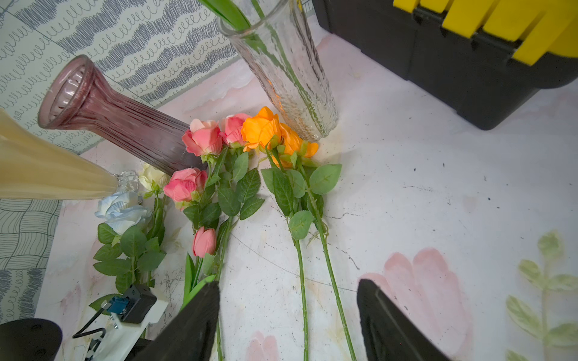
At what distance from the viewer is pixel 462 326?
205 mm

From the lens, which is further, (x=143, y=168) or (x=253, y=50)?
(x=143, y=168)

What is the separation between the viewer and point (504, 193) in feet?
0.73

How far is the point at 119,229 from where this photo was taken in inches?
14.46

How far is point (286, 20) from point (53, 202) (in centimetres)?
89.9

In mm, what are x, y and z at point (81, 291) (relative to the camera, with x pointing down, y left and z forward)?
(247, 472, 465)

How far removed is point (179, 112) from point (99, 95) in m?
0.27

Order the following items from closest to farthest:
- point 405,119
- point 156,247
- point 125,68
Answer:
1. point 405,119
2. point 156,247
3. point 125,68

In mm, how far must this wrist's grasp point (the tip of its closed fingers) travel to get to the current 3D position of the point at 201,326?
38

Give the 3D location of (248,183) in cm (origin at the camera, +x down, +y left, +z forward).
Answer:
(1.1, 6.7, 35.4)

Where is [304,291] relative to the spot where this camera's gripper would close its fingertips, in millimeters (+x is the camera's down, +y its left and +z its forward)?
(89, -23, 168)

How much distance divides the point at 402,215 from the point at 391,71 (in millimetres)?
206

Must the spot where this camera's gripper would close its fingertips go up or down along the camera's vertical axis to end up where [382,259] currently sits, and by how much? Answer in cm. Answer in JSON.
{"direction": "down", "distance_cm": 4.5}

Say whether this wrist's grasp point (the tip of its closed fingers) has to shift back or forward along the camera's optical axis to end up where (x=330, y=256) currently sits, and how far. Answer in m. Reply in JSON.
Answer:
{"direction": "forward", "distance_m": 0.180}

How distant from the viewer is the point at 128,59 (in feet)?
1.53

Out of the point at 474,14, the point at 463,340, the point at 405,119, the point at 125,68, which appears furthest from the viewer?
the point at 125,68

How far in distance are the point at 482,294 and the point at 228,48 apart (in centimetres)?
59.8

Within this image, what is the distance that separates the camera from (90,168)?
42.3cm

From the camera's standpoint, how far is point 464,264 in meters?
0.22

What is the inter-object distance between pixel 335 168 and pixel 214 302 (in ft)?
0.71

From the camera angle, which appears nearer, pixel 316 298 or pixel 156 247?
pixel 316 298

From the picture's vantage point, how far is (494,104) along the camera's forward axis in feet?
0.67

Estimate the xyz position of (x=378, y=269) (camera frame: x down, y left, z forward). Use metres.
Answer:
(0.107, -0.114, 0.248)

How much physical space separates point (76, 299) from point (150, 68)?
0.53 m

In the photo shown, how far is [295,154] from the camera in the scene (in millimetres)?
288

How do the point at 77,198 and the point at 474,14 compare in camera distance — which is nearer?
the point at 474,14

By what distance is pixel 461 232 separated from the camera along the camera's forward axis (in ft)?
0.74
